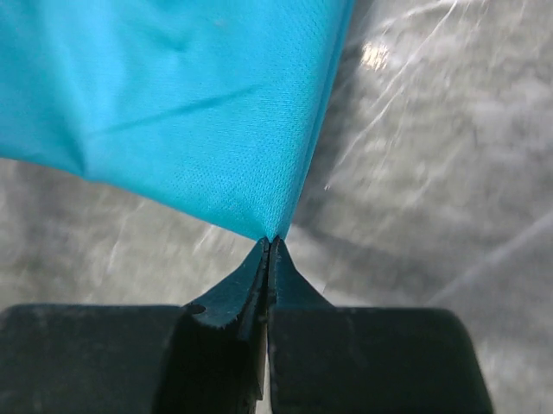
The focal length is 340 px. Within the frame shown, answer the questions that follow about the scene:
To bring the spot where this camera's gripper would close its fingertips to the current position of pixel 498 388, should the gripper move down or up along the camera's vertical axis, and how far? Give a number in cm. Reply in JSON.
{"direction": "down", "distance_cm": 6.5}

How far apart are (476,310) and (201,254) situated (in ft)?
0.465

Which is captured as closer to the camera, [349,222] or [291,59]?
[291,59]

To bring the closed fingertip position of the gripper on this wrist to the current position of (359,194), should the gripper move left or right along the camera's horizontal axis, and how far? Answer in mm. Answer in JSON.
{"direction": "right", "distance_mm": 39}

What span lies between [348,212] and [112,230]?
0.155 m

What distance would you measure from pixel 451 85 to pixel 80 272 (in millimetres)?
259

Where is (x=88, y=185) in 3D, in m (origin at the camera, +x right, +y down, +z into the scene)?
(-0.126, -0.013, 0.218)

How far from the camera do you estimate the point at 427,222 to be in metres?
0.145

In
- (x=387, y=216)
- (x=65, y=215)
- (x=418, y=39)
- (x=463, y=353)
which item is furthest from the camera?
(x=65, y=215)

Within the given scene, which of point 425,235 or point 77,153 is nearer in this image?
point 425,235

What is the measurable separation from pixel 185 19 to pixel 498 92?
13.3 cm

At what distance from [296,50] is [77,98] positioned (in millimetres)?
134

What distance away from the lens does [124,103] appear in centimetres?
17.7

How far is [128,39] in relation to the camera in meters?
0.166

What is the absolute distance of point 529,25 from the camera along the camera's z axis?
11.6 cm

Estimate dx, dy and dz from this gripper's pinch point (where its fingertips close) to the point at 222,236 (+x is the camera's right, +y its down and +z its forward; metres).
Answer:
(-0.028, -0.001, 0.039)

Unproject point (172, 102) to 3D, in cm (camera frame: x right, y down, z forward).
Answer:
(-5.4, -5.0, 16.5)

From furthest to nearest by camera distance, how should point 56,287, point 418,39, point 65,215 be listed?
1. point 56,287
2. point 65,215
3. point 418,39

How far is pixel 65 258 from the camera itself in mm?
247

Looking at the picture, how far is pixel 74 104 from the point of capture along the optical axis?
19.0 cm

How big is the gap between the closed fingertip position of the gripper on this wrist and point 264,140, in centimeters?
4.6

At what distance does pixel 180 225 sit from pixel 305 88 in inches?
4.36

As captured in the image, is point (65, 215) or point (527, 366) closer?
point (527, 366)

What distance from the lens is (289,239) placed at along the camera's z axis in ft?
0.567

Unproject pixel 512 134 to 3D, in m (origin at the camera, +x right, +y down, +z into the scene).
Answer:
(0.086, -0.027, 0.125)

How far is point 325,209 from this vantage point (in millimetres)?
161

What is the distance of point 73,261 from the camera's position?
245 mm
